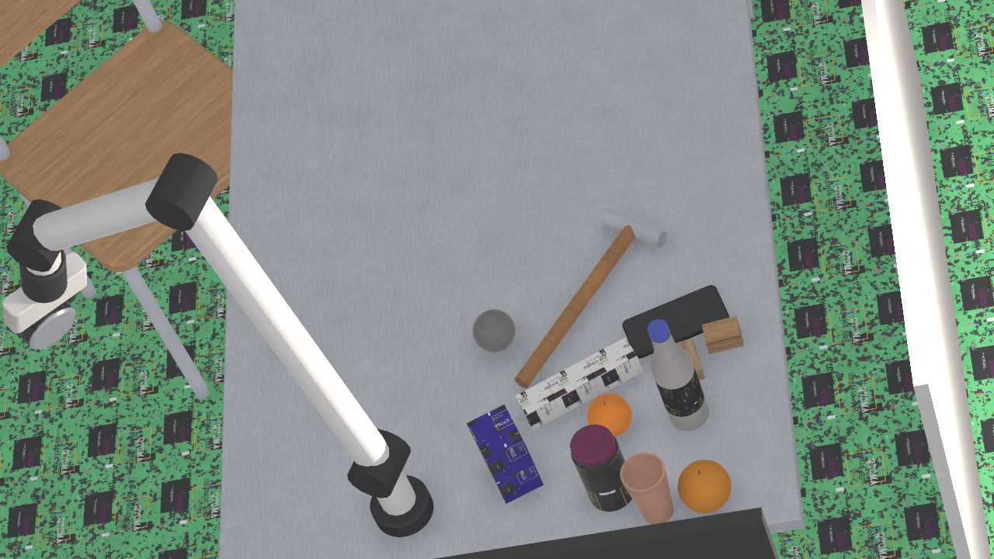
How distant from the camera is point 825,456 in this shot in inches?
210.83

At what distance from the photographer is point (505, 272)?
185.16 inches

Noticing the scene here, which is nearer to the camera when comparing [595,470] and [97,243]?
[595,470]

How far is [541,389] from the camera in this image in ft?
14.77

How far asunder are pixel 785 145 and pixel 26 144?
144.2 centimetres

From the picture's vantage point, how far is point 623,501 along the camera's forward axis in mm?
4383

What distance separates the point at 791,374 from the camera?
547.2 centimetres

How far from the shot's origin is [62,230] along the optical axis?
13.444ft

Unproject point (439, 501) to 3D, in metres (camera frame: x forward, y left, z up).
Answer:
(4.487, 0.085, -0.332)

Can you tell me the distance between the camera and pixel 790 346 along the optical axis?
18.070 feet

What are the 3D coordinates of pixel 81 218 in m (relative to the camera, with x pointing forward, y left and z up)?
(4.054, 0.559, 0.082)

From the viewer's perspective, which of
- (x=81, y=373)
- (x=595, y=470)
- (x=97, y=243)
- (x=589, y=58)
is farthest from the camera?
(x=81, y=373)

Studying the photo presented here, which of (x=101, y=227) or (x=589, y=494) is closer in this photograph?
(x=101, y=227)

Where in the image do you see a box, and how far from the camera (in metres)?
(505, 453), 4.364 metres

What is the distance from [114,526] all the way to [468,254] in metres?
1.24

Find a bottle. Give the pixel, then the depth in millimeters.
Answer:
[676,380], 4341 millimeters

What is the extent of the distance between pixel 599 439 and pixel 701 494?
16.6 centimetres

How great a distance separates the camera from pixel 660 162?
475.1 cm

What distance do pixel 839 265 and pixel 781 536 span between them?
0.58m
